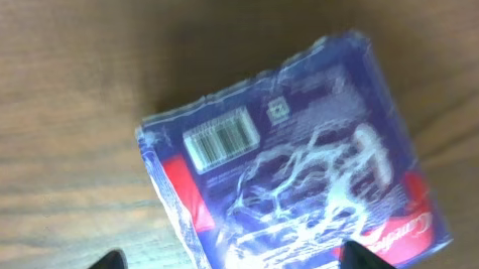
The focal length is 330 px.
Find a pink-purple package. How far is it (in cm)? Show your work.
Pixel: (280, 159)
Edge pixels: (182, 241), (407, 139)
Apparent size = √((407 − 182)² + (241 − 139)²) = 247 px
True size ≈ 12.4 cm
Distance = focal length × true size / apparent size = 330 × 12.4 / 247 = 16.6 cm
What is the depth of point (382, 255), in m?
0.164
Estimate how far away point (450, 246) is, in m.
0.234
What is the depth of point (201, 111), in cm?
15.7
